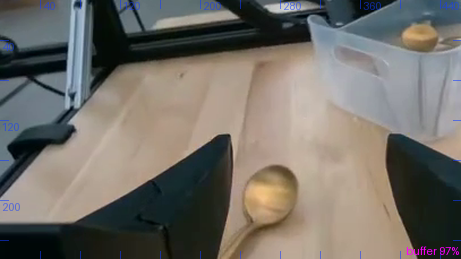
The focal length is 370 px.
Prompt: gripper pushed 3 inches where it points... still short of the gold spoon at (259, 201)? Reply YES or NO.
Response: YES

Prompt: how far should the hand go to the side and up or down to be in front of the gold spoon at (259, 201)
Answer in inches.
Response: left: 1; down: 4

